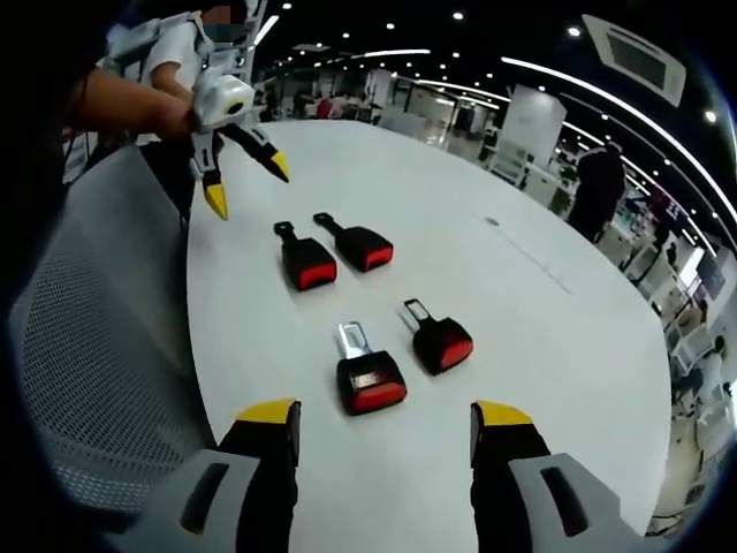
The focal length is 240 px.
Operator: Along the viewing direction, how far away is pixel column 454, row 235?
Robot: Roughly 17.4 in.
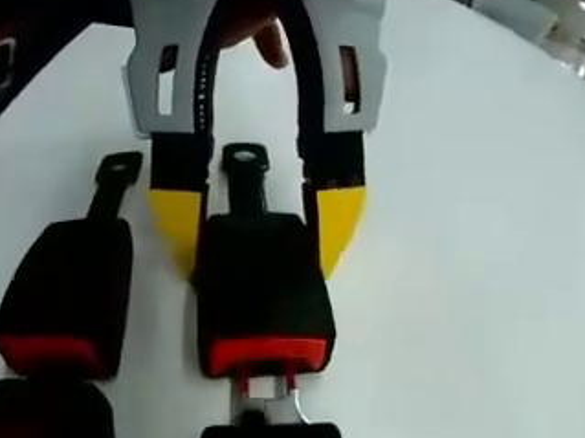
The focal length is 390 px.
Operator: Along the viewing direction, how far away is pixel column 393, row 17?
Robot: Roughly 26.5 in.
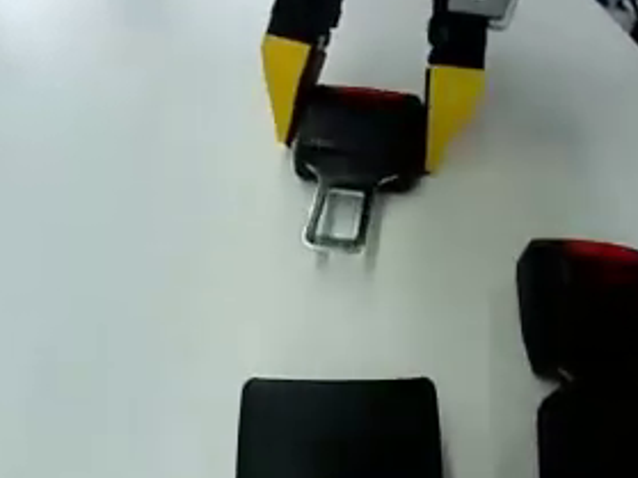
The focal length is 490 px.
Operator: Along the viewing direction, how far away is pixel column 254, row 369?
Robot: Roughly 5.9 in.
